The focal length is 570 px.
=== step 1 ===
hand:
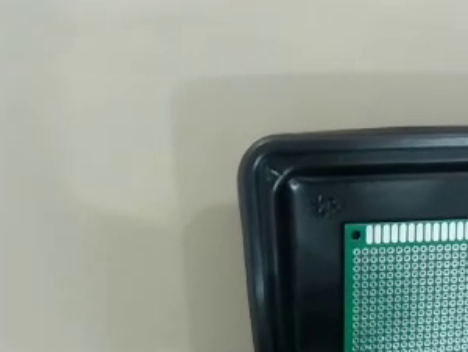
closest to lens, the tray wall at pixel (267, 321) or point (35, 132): tray wall at pixel (267, 321)
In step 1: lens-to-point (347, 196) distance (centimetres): 15.7
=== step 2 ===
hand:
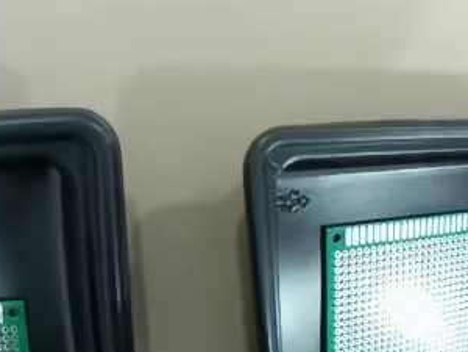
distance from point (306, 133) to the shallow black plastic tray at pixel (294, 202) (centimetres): 3.7
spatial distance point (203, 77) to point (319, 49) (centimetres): 3.6
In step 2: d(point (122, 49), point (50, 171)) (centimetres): 3.7
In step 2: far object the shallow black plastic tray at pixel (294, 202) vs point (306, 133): shallow black plastic tray at pixel (294, 202)
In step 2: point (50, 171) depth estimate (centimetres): 14.1
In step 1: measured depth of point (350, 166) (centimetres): 14.5
